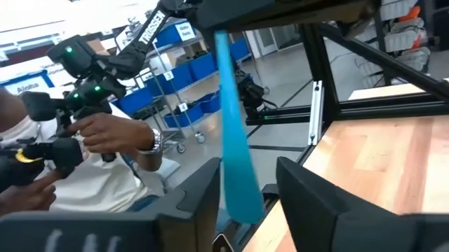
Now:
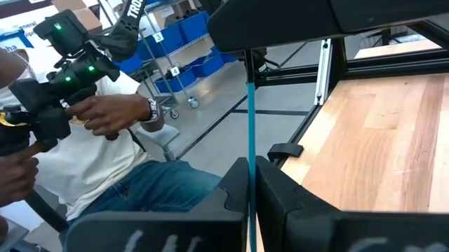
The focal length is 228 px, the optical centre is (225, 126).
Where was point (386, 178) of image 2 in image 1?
hidden
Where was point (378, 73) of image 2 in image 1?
[370, 115]
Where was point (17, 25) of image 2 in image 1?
[42, 65]
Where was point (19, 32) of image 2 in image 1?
[43, 72]
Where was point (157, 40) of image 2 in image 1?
[167, 79]
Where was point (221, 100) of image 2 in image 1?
hidden
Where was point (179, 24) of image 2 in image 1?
[189, 63]
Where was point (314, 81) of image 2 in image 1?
[308, 121]
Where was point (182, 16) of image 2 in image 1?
[192, 56]
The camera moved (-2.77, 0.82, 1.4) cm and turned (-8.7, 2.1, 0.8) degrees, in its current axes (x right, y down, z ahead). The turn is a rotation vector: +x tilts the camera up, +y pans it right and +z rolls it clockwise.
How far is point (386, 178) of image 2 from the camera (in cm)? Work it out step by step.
Same point in image 1: hidden, so can't triangulate
Depth by eye: about 27.5 cm
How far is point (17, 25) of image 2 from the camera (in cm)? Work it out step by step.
Same point in image 1: (42, 65)
Lens distortion: small
Without the rotation = (42, 65) rotated by (8.7, -2.1, -0.8) degrees = (16, 26)
Shift in x = 16 - 17 = -1 px, too small to triangulate
Depth by eye: about 181.1 cm
